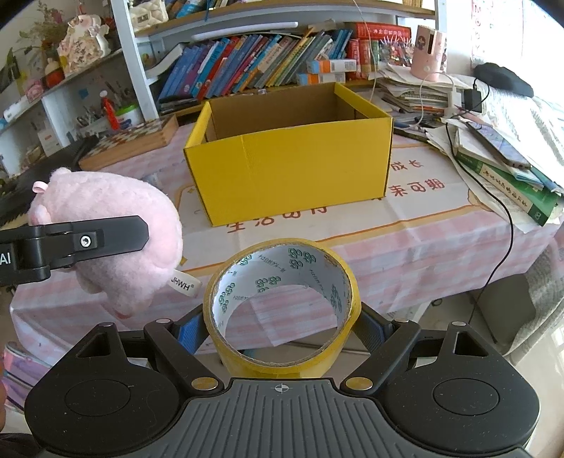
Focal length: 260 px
Prompt: Order the spot at pixel (x=158, y=222) and the spot at pixel (x=174, y=302) by distance to the camera: which is closest?
Response: The spot at pixel (x=158, y=222) is nearer the lens.

Prompt: Pick the nearer of the yellow tape roll at (x=282, y=303) and the spot at pixel (x=258, y=70).
Response: It's the yellow tape roll at (x=282, y=303).

Prompt: How much distance separates the camera from the open yellow box at (x=289, y=169) in inches? Round it.
Response: 12 in from the camera.

